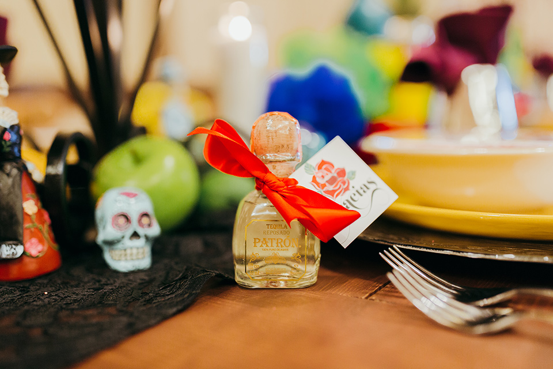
Q1. Could you tell me whether the green apple at x=152, y=176 would fit into a gap 10cm wide? (yes/no)
A1. yes

Q2. What's the span of the red ribbon bow along its longest direction?
A2. 10cm

Q3. closest to cam between the purple fabric napkin at x=459, y=46 and the glass bottle at x=265, y=222?
A3. the glass bottle

Q4. What's the real length of the glass bottle at x=265, y=222, longest dimension?
A4. 10cm

Q5. To pick up the glass bottle at x=265, y=222, how wide is it across?
A5. 5cm

Q6. Work out how far the gift tag is from the camera's viewpoint.
A6. 31cm

Q7. Checking: how far is the red ribbon bow from my camera right now?
A7. 29cm

